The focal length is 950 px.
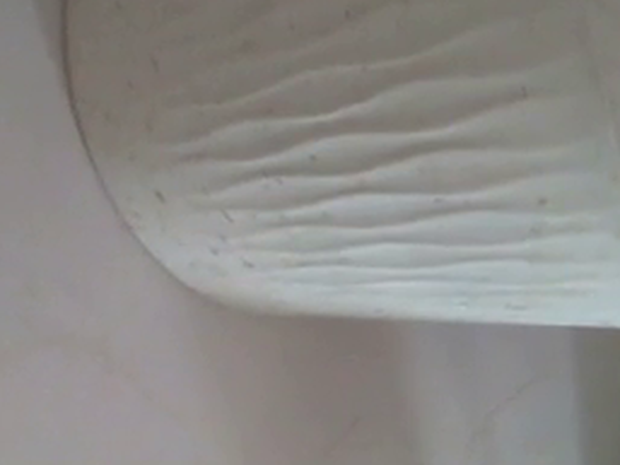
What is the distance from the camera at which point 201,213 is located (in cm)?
33.6

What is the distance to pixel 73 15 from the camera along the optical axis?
0.355 metres

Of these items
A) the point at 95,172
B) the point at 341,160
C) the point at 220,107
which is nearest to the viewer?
the point at 341,160

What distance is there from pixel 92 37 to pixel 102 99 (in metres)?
0.024

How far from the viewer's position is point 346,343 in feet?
1.562

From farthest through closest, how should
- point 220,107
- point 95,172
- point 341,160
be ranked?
point 95,172, point 220,107, point 341,160

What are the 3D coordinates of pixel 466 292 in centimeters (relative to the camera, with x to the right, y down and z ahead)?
(4.6, 1.8, 29.0)

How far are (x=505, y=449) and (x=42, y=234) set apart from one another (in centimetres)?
35.6

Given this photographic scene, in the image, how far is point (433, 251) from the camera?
11.18 inches

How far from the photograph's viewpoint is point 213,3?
0.307 meters

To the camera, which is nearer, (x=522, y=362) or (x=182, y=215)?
(x=182, y=215)

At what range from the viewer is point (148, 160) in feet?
1.121

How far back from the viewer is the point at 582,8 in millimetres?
215

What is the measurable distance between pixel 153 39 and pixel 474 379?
32.4 centimetres

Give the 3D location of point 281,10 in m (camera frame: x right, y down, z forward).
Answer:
(-0.009, -0.067, 0.288)

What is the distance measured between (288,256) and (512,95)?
0.108m

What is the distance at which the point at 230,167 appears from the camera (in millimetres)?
316

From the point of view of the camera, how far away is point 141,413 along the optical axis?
369mm

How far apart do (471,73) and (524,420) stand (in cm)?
41.0

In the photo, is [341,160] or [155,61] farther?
[155,61]

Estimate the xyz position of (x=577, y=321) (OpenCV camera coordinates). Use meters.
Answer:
(0.077, 0.026, 0.281)

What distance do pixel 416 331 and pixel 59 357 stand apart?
0.237 meters
